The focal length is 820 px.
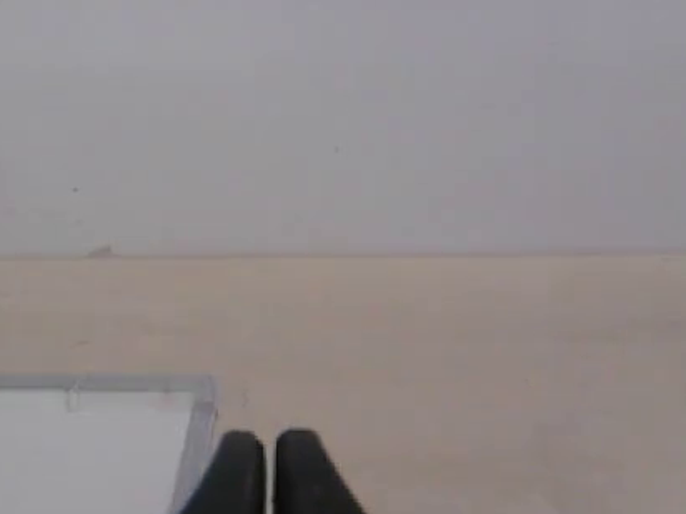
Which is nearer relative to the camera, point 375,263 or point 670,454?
point 670,454

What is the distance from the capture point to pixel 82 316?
25.40 inches

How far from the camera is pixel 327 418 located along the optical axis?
54.7 cm

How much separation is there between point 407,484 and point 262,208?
0.929 feet

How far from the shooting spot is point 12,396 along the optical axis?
56.4 centimetres

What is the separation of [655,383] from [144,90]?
427 mm

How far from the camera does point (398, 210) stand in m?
0.690

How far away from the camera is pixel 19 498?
48.6cm

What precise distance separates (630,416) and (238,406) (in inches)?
10.05

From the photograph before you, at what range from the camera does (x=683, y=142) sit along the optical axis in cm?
65.4

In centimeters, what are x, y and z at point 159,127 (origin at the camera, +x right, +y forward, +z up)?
(-14.7, 64.8, 10.4)

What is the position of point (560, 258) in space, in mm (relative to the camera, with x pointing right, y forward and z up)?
(181, 707, -2)

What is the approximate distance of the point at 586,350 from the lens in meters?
0.604

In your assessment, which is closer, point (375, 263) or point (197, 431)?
point (197, 431)

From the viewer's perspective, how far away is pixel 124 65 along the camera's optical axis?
61.9cm

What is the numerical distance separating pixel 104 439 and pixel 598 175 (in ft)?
1.401

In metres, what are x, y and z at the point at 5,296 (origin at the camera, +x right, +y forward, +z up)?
(-0.282, 0.668, -0.033)

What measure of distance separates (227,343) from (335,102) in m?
0.203

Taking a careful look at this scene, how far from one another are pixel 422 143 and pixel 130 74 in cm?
23.3

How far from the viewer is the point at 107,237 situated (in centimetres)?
70.8
